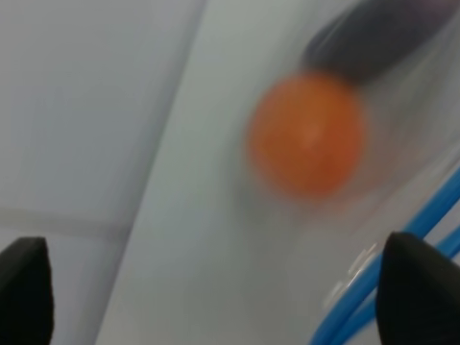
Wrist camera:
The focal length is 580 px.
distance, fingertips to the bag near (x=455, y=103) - 29.2 centimetres
